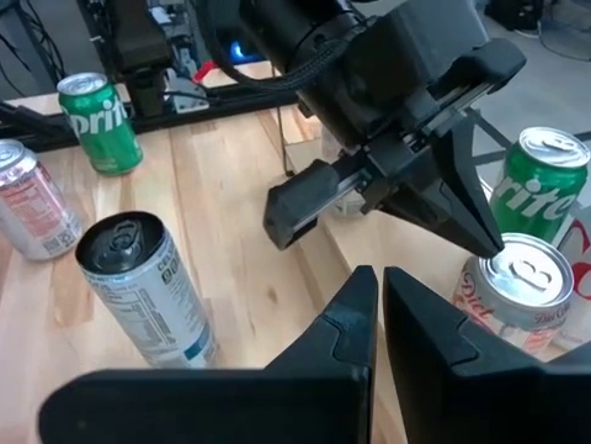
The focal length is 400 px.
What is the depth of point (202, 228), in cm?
48.2
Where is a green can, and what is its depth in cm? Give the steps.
Location: (547, 174)
Opposite edges: (502, 172), (577, 196)
Span in pixels = √((577 - 502)² + (196 - 172)²) = 79 px
Real span ≈ 6.0 cm
Depth = focal length · real span / span in pixels = 400 · 6.0 / 79 = 30.4 cm
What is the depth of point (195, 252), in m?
0.455
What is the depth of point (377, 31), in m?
0.172
